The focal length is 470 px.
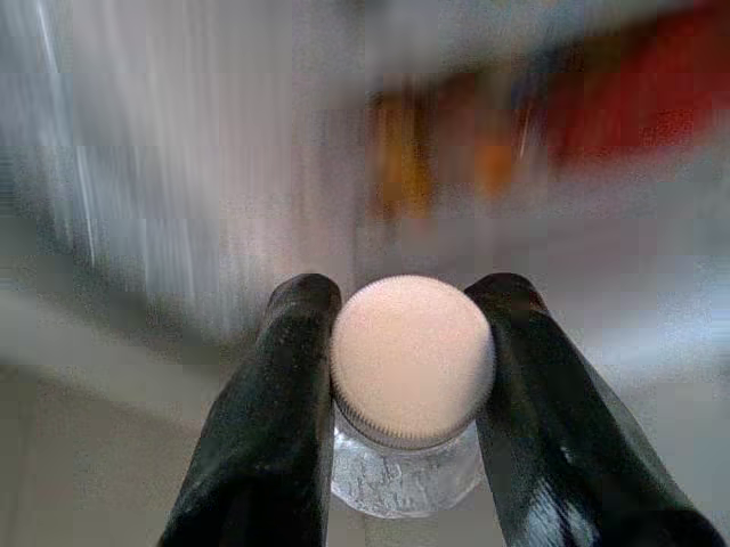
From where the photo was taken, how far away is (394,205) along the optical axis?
47.8cm

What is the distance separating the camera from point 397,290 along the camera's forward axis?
83 mm

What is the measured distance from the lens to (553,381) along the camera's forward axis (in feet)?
0.211

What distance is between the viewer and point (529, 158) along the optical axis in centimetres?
45.9

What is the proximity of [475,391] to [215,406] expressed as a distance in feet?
0.128

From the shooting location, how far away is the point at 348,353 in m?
0.077

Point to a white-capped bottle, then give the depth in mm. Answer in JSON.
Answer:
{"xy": [411, 372], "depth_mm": 75}

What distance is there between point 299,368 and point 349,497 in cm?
5.0

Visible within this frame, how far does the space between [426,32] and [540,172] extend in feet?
0.785

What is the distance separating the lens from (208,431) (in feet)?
0.202

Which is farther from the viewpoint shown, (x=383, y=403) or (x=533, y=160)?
(x=533, y=160)

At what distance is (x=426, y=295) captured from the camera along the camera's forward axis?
0.268 ft

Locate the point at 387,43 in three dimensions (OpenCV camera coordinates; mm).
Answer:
(11, -131, 268)

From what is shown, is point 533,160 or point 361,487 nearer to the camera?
point 361,487

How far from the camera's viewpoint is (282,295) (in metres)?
0.089

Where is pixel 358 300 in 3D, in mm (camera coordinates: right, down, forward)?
(-2, 5, 83)

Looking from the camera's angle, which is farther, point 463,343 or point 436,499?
point 436,499

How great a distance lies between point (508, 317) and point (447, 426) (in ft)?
0.068
